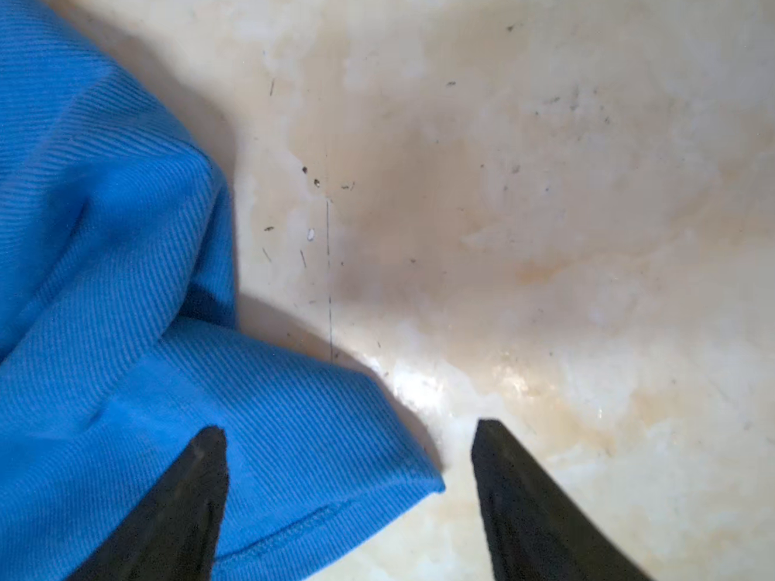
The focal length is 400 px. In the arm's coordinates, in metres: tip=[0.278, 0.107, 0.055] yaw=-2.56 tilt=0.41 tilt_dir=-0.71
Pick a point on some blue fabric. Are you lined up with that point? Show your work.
Blue fabric: pixel (64, 388)
Where the gripper would land: (357, 382)
Offset right in the picture ≈ -0.086 m
Offset up in the picture ≈ 0.006 m
Picture right, in the arm's axes = (cos(yaw), sin(yaw)) = (cos(-2.56), sin(-2.56)) = (-0.836, -0.549)
Picture up, in the arm's axes = (-sin(yaw), cos(yaw)) = (0.549, -0.836)
Move = offset right × picture right + offset up × picture up = -0.086 × (-0.836, -0.549) + 0.006 × (0.549, -0.836) = (0.075, 0.042) m
Goal = tip + move = (0.278, 0.107) + (0.075, 0.042) = (0.353, 0.149) m
Distance to move = √(0.075² + 0.042²) = 0.086 m
Lined up (within 0.02 m)? 0.086 ≥ 0.02, so no
